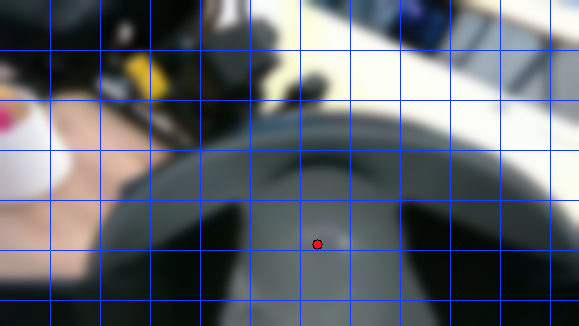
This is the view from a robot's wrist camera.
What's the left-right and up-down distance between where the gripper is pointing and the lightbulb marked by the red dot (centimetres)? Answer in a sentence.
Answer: To line the gripper up with the lightbulb marked by the red dot, it should move 0.4 centimetres left and 0.0 centimetres down.
